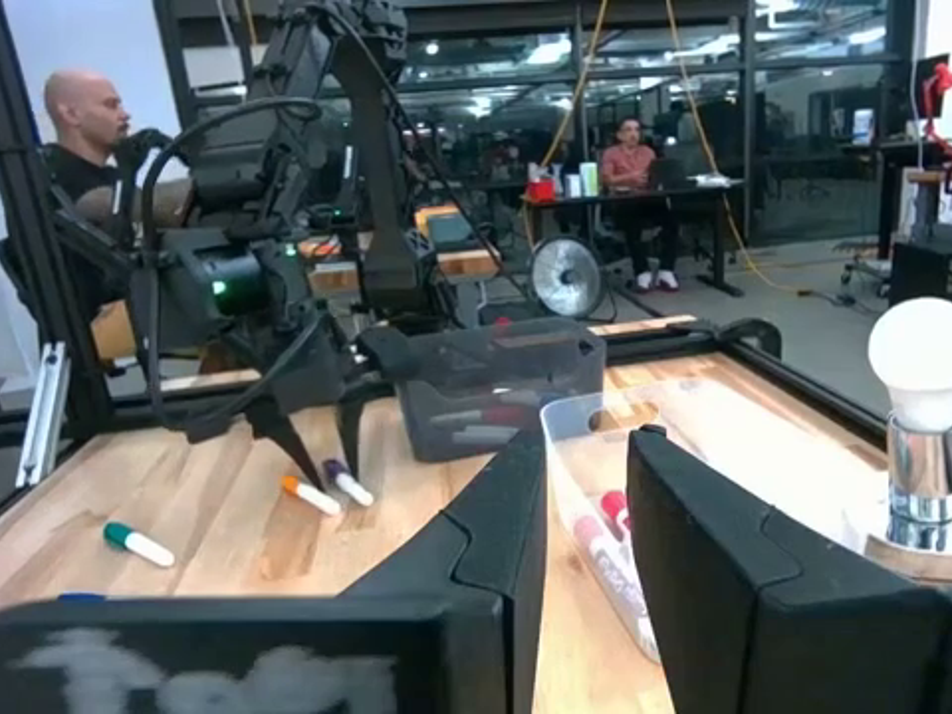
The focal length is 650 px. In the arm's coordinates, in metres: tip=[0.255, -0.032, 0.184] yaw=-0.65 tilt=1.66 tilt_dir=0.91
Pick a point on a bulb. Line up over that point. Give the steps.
Bulb: pixel (925, 336)
Going straight down, the gripper lands: below the image
Offset right in the image: about 0.200 m
Offset up in the image: about 0.248 m
Image right, in the arm's axes = (cos(yaw), sin(yaw)) = (cos(-0.65), sin(-0.65)) = (0.796, -0.605)
Image up, in the arm's axes = (-sin(yaw), cos(yaw)) = (0.605, 0.796)
Move = offset right * image right + offset up * image up = 0.200 * (0.796, -0.605) + 0.248 * (0.605, 0.796) = (0.309, 0.076) m
Target = tip + move = (0.255, -0.032) + (0.309, 0.076) = (0.564, 0.044) m
Distance to move = sqrt(0.309^2 + 0.076^2) = 0.318 m
Lined up before moving (within 0.02 m)? 0.318 >= 0.02, so no
